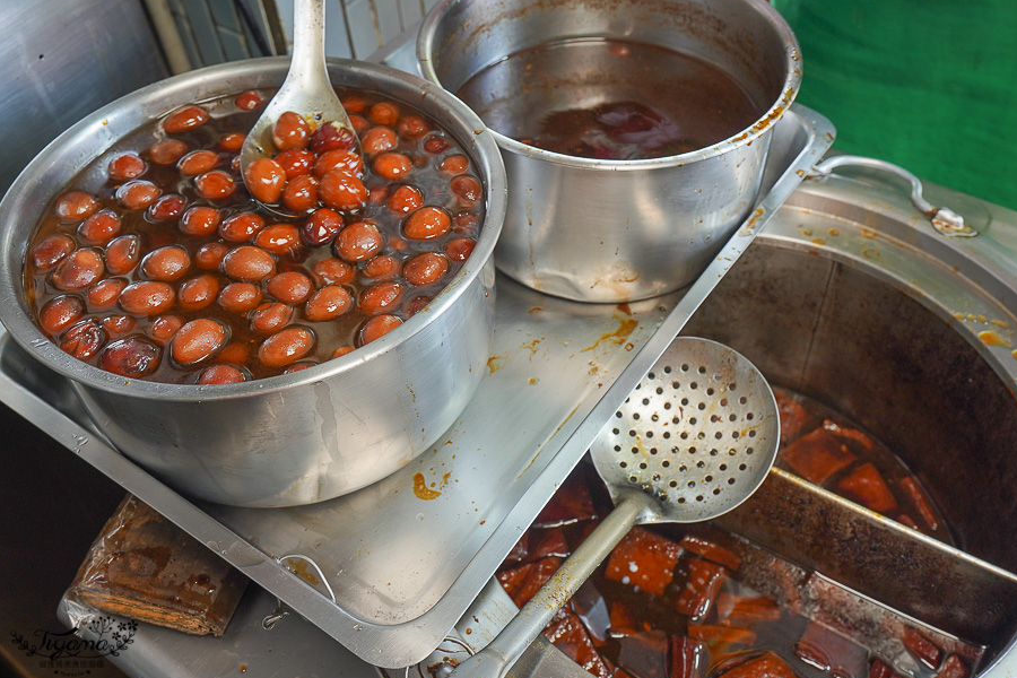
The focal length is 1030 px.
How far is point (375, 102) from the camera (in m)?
0.706
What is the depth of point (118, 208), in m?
0.642
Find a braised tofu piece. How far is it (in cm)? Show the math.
Location: (722, 637)
Edge pixels: (689, 634), (755, 641)
Size in pixels = sqrt((755 - 689)^2 + (641 - 634)^2) = 66 px
Real size: about 4.6 cm
Distance from the camera = focal length * real size / size in pixels = 1030 * 4.6 / 66 = 71.8 cm
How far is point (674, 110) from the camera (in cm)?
78.0
